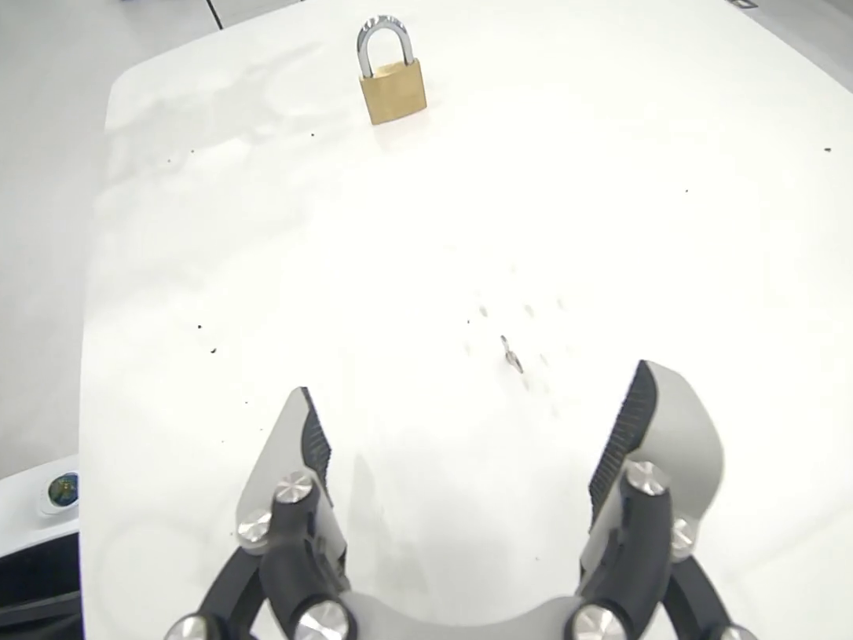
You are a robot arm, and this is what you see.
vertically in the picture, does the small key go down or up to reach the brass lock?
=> up
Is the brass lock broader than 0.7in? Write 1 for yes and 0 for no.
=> 1
